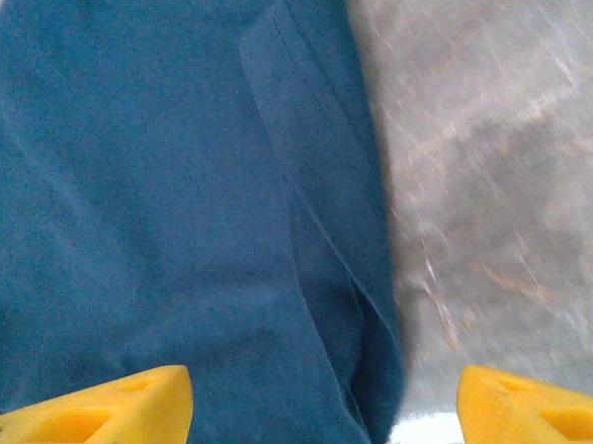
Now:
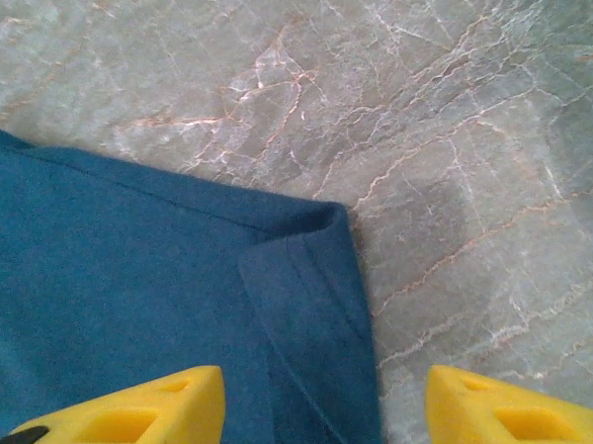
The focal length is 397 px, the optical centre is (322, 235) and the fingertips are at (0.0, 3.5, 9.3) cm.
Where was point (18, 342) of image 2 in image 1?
[77, 183]
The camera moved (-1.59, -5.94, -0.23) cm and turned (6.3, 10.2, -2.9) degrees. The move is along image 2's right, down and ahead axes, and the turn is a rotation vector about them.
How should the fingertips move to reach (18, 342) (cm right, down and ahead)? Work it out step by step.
Match in image 1: (77, 183)
Lens distortion: small
With the camera's turn undone = (77, 183) rotated by (-6.3, -10.2, 2.9) degrees = (-28, 207)
Parallax in y = 207 - 342 = -135 px
Pixels from centre = 207 - 235 = -28 px
Depth = (focal length * move down - pixels from centre * move ahead) / parallax = (397 * (-5.94) - (-28) * (-0.23)) / (-135) = (-2358.18 - 6.44) / (-135) = -2364.62 / (-135) = 17.5 cm
Right of the camera ~ -13.6 cm
Down from the camera ~ 4.8 cm
From the fingertips = (right, down, depth) - fingertips = (-13.6, 4.8, 17.5) - (0.0, 3.5, 9.3) = (-13.6, 1.3, 8.2) cm
Between the fingers? no
